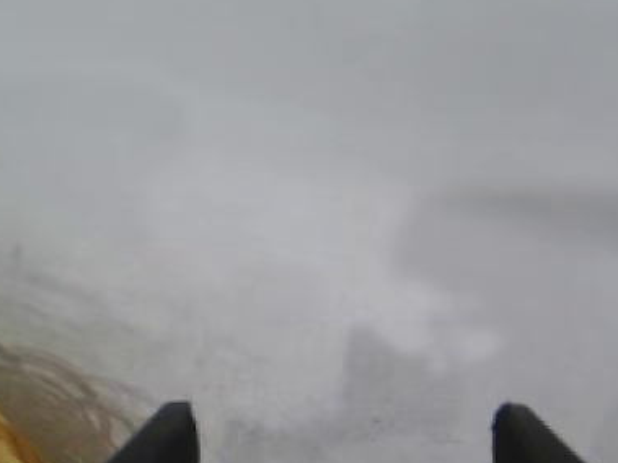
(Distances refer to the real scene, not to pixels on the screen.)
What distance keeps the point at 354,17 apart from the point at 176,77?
2.19 inches

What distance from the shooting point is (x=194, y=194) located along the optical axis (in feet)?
0.80

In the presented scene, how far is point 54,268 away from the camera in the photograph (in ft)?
0.83

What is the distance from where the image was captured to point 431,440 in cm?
21.7

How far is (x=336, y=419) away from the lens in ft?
0.74

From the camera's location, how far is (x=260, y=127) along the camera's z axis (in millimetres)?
241

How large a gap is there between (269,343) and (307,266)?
0.02m

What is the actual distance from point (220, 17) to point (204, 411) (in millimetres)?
115

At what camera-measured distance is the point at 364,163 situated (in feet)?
0.76

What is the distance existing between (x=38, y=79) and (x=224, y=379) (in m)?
0.11

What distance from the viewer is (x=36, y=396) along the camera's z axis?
0.25 meters

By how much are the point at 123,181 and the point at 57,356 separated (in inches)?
2.16

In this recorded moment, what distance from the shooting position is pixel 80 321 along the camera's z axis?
0.25m

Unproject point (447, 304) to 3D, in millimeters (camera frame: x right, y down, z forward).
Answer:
(37, 19, 220)

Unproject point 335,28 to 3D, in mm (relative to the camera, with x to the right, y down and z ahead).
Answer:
(7, -58, 238)

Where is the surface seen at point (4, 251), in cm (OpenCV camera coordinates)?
(-9.2, 0.6, 26.0)

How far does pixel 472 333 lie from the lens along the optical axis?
0.712 ft

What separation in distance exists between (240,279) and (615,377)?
0.10 m
